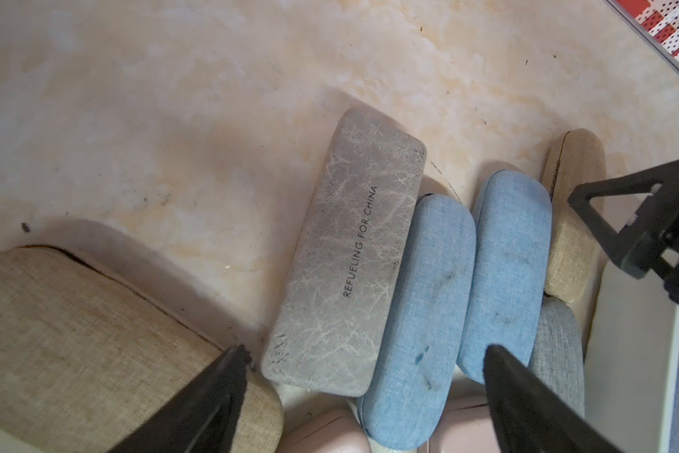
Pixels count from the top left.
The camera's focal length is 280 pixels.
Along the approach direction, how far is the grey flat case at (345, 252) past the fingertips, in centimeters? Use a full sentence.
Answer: The grey flat case at (345, 252) lies ahead of the gripper tips, along the gripper axis, by 7.3 cm.
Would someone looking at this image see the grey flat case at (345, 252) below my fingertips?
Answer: No.
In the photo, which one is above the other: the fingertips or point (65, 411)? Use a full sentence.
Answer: The fingertips appear above point (65, 411) in the photo.
